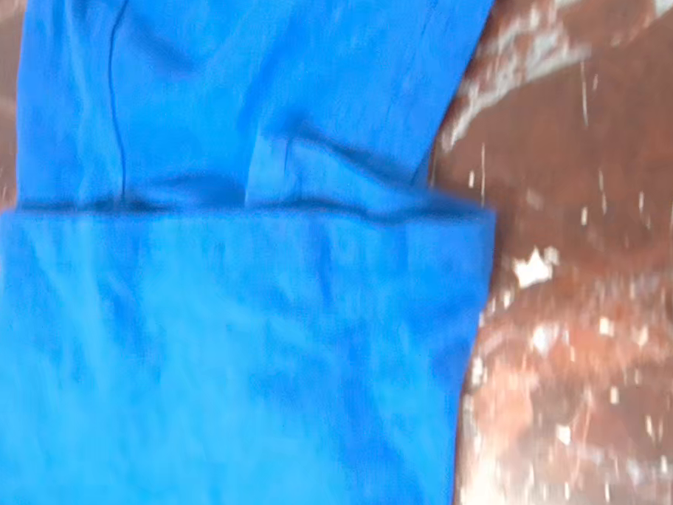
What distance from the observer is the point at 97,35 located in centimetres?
24.8

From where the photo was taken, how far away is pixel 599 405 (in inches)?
6.58

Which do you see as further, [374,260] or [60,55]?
[60,55]

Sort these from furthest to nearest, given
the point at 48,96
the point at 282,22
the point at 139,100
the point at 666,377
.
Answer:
the point at 48,96 → the point at 139,100 → the point at 282,22 → the point at 666,377

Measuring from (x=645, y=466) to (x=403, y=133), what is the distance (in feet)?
0.450

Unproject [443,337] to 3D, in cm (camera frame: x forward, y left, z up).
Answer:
(18.1, -3.9, -3.0)

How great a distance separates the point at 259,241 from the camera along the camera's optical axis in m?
0.198

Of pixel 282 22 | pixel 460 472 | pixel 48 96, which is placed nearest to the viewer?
pixel 460 472

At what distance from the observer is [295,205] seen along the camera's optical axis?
0.196 metres

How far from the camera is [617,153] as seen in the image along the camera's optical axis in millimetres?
166

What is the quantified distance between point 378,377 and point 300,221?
63mm

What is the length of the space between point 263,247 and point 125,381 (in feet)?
0.293

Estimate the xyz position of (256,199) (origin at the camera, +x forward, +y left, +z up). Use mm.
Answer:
(202, 32, 19)

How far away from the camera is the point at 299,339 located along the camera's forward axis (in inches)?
7.72

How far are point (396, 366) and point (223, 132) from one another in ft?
0.398

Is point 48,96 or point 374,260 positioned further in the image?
point 48,96

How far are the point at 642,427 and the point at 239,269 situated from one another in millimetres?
155

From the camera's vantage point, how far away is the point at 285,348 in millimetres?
198

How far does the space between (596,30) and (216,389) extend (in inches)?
7.50

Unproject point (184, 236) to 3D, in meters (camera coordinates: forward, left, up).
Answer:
(0.210, 0.063, 0.006)

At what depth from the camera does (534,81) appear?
0.582 ft

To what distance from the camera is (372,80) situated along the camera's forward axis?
0.197 meters

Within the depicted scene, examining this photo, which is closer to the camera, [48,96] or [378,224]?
[378,224]
